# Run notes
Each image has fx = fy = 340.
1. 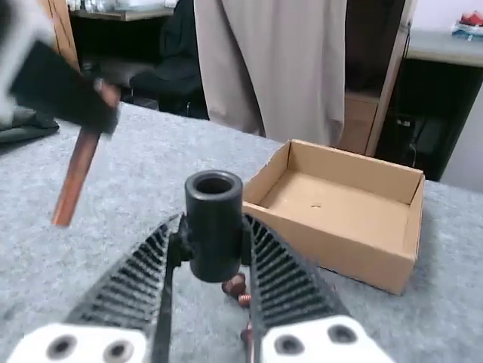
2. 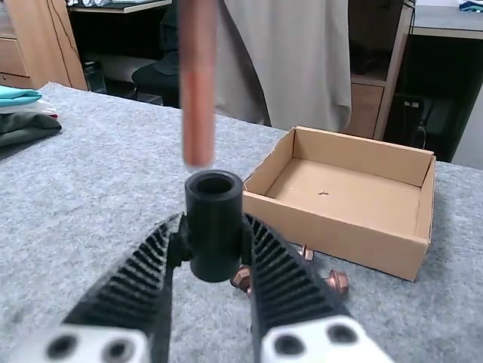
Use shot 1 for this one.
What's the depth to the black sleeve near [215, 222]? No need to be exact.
11 cm
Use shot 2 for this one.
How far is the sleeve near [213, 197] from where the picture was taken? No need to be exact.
11 cm
